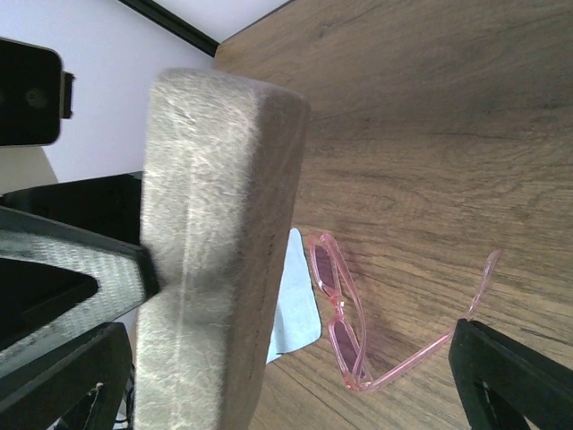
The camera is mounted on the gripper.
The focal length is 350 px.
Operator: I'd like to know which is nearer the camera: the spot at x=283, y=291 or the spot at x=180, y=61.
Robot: The spot at x=283, y=291
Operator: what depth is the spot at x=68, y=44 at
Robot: Approx. 0.676 meters
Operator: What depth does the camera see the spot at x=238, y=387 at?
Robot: Approx. 0.127 meters
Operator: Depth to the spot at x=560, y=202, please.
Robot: Approx. 0.227 meters
